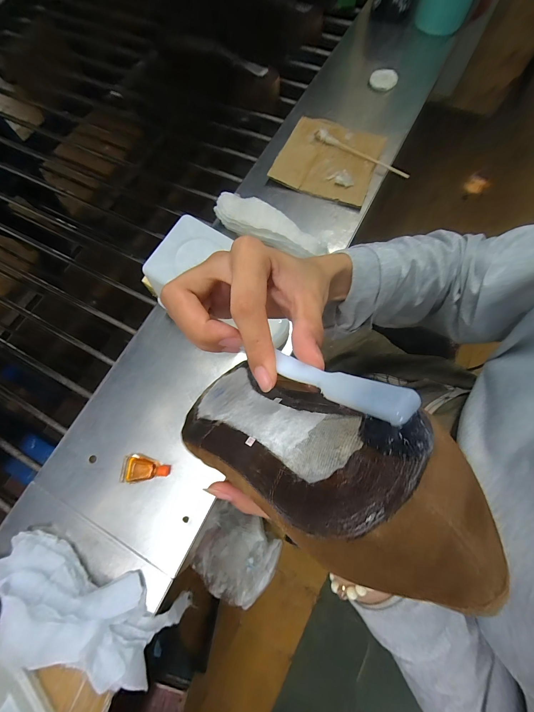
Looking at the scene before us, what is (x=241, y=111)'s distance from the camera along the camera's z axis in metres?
0.67

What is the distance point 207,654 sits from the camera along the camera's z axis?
3.133 ft

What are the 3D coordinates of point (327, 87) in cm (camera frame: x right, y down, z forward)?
(14.2, -63.5, 66.8)

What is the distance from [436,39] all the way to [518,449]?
87.6 centimetres

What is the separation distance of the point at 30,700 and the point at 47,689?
0.055ft

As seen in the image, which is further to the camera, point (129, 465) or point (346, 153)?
point (346, 153)

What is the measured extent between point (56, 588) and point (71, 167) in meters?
1.01

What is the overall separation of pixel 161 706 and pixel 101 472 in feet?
1.45

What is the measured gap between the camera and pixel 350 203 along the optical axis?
19.94 inches

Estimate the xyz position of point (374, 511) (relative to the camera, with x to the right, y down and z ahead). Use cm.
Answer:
(3.3, 4.7, 8.5)

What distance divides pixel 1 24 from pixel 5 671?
1420 mm

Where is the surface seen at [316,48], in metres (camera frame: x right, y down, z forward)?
(0.122, -0.764, 0.703)

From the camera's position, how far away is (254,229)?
459 millimetres

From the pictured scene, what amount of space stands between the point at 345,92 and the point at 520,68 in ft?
4.67

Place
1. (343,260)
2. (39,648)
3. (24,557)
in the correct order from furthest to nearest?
(24,557), (39,648), (343,260)

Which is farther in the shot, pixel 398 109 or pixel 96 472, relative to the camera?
pixel 398 109

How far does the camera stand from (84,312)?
86.2cm

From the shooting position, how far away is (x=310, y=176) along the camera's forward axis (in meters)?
0.53

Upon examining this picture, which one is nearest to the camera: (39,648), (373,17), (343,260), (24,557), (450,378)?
(343,260)

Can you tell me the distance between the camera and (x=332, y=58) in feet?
2.14

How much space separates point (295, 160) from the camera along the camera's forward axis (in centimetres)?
53.3

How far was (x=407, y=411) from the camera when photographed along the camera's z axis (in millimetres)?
90

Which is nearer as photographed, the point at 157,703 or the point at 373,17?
the point at 157,703
